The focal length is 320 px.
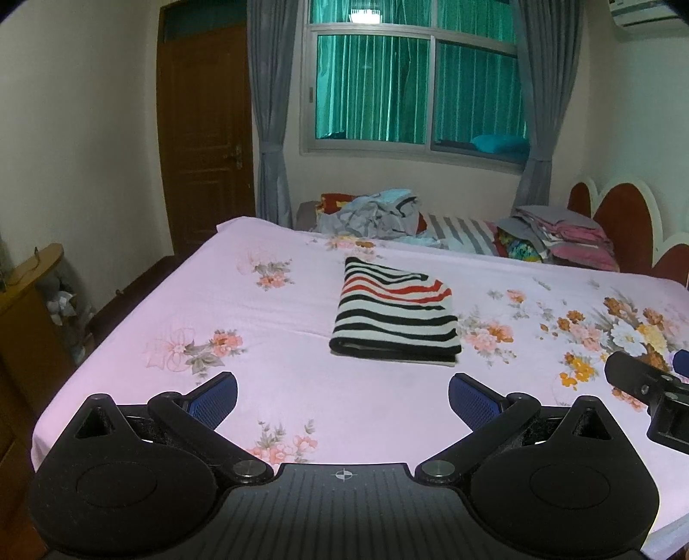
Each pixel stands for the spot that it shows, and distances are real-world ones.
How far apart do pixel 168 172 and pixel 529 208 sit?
2624 mm

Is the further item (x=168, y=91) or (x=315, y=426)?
(x=168, y=91)

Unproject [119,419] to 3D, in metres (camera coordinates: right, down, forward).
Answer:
(-0.063, 0.033, 0.068)

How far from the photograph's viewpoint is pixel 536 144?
1779 millimetres

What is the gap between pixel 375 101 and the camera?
1.940 m

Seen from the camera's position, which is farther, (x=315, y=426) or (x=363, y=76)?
(x=363, y=76)

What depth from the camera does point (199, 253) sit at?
0.788m

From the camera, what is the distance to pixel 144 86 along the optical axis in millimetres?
1763

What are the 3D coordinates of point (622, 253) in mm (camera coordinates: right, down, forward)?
(1578, -258, 1332)

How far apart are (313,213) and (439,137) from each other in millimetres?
1063

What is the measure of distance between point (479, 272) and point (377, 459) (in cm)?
61.5

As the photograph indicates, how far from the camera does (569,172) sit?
186.8 cm

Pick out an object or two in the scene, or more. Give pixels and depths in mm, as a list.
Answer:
- folded striped garment (394, 319): 581 mm
- bed (276, 358): 520 mm

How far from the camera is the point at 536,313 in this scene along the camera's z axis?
66.7cm

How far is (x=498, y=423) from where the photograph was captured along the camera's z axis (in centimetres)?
7.9

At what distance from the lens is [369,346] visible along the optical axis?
0.536 meters

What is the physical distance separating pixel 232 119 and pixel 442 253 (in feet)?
6.253

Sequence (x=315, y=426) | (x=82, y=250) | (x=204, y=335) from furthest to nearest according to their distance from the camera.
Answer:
(x=82, y=250), (x=204, y=335), (x=315, y=426)
